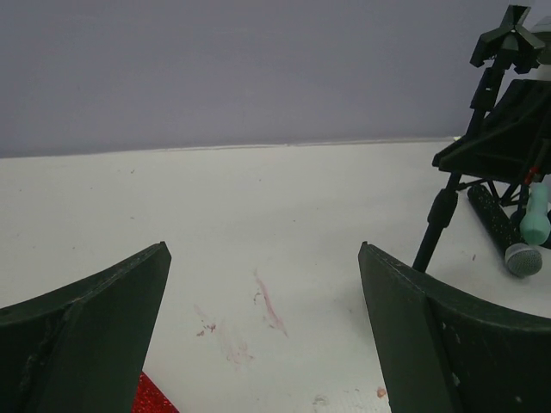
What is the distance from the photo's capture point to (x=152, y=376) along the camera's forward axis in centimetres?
35.6

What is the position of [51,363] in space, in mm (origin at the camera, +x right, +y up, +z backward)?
(-50, -34, -73)

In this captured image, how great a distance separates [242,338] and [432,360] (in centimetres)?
35.3

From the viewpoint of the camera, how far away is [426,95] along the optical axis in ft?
2.782

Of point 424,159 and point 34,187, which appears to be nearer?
point 34,187

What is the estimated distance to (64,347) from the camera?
0.253 feet

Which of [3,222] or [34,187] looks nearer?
[3,222]

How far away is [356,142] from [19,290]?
0.735 m

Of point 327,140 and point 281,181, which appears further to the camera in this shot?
point 327,140

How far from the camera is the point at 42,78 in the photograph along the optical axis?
21.96 inches

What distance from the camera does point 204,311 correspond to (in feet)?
1.397

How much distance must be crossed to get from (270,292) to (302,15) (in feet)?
1.675

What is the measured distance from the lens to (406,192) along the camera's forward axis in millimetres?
707

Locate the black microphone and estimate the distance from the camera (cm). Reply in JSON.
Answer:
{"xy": [498, 225], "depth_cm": 60.9}

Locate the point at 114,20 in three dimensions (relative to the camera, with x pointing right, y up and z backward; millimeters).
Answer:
(-264, 307, -538)

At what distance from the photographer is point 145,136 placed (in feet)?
2.231

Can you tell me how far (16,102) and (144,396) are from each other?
0.543 m

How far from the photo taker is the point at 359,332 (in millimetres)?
433
